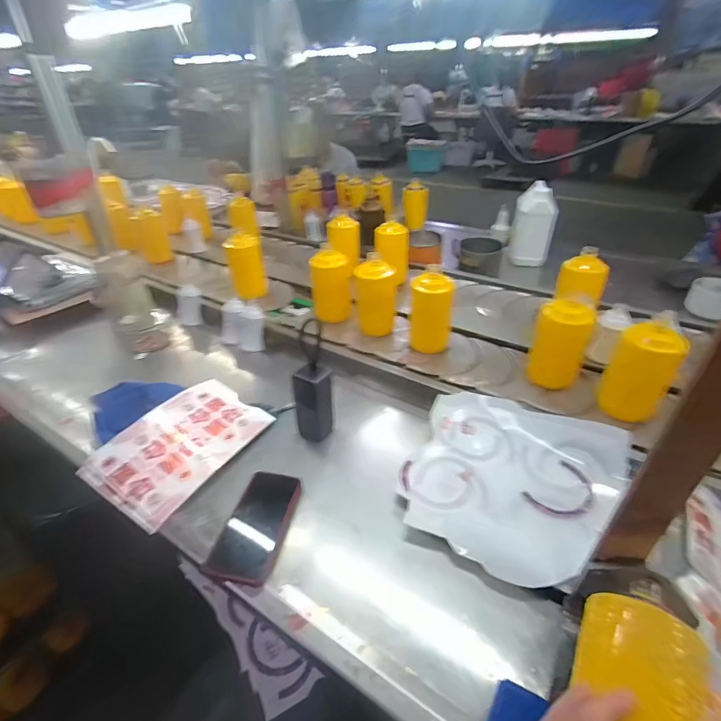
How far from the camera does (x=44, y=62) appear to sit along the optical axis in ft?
2.801

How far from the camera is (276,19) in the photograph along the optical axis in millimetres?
1197

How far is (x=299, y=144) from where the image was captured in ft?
4.715

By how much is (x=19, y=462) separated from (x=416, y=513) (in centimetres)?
138.9

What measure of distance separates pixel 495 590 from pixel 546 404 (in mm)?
453

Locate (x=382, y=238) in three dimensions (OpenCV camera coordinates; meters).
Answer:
(0.062, -0.344, 1.123)

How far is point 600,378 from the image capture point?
0.785 metres

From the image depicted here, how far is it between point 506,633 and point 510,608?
0.031 meters

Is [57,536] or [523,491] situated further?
[57,536]

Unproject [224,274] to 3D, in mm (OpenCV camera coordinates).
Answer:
(-438, -276, 1277)

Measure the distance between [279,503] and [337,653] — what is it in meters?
0.219

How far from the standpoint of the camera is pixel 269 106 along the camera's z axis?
4.499ft

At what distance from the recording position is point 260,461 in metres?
0.665

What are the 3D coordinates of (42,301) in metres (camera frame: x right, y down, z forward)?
(-0.890, -0.166, 1.111)

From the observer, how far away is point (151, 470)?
1.988 ft

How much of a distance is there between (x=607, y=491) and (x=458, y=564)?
0.274 m

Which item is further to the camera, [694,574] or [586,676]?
[694,574]

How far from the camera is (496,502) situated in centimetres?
59.9

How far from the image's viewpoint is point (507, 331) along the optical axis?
107.1cm

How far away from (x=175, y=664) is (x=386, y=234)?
5.191ft

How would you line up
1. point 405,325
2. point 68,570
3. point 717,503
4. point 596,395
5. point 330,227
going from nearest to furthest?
point 717,503
point 596,395
point 405,325
point 330,227
point 68,570

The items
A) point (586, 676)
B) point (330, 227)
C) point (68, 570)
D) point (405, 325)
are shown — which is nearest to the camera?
point (586, 676)

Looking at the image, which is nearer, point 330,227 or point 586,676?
point 586,676
